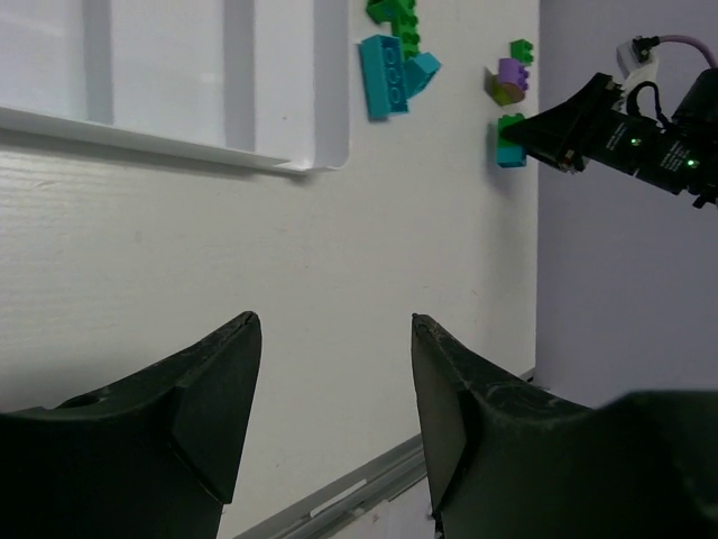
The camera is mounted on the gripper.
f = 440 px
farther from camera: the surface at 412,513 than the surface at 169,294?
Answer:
yes
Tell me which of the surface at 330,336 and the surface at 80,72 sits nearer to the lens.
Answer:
the surface at 80,72
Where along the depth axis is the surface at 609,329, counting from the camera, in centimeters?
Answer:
about 71.1 centimeters
